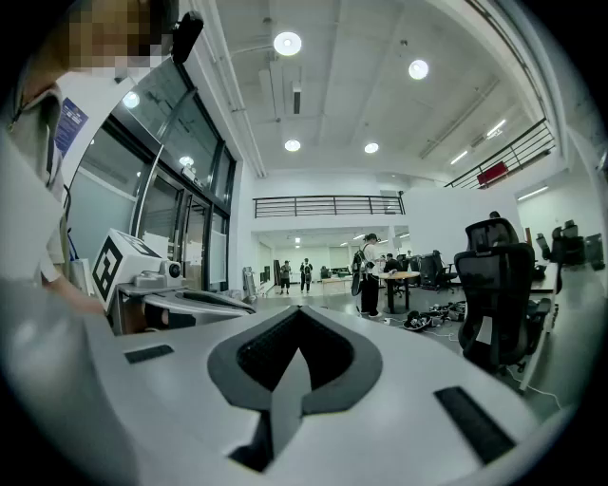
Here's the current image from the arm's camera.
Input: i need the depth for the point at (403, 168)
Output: 574.3 cm
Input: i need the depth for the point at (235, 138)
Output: 347.0 cm
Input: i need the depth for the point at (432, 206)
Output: 375.7 cm
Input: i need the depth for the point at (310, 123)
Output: 446.6 cm
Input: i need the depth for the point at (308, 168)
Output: 554.1 cm
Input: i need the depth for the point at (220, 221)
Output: 385.2 cm
